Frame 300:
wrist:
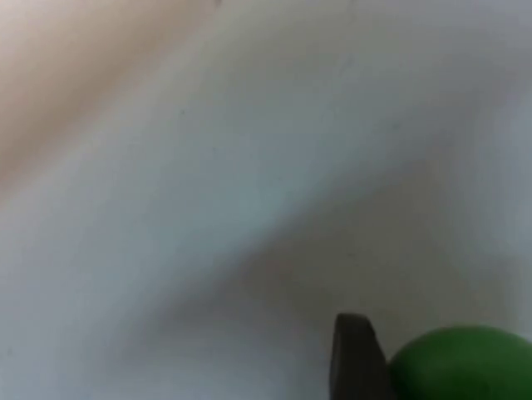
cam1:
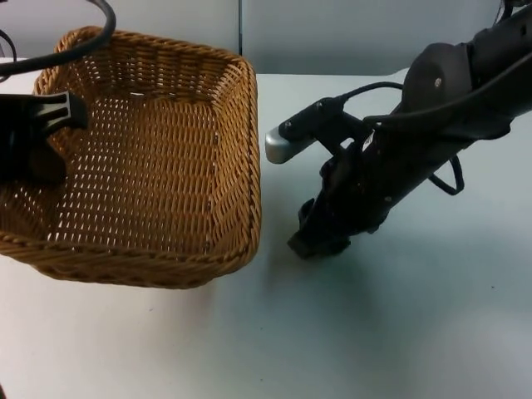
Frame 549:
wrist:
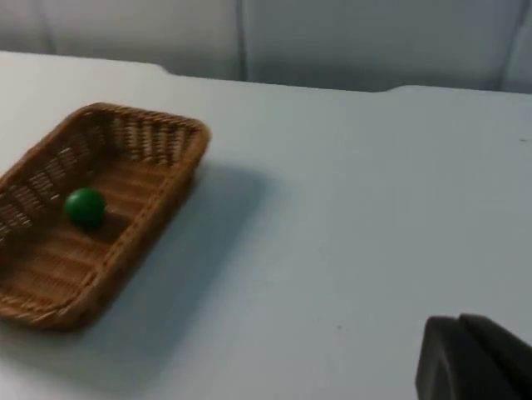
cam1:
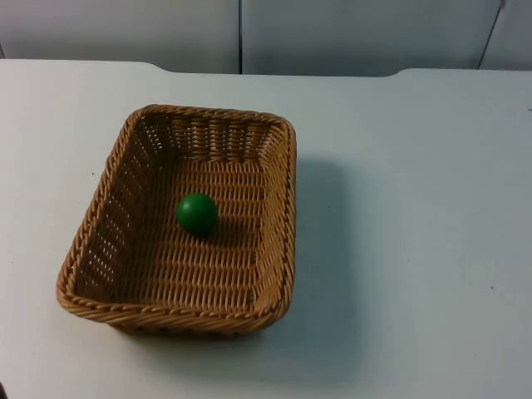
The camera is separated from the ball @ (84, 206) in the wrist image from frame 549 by 22 inches.
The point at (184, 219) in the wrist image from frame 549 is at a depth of 23 inches.
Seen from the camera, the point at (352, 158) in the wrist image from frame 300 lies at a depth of 5 inches.
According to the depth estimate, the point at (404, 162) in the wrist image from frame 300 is 5 inches from the camera.
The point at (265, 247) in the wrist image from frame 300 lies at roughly 5 inches from the camera.
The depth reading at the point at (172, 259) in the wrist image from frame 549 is 22 inches.
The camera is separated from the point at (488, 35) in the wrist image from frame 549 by 29 inches.
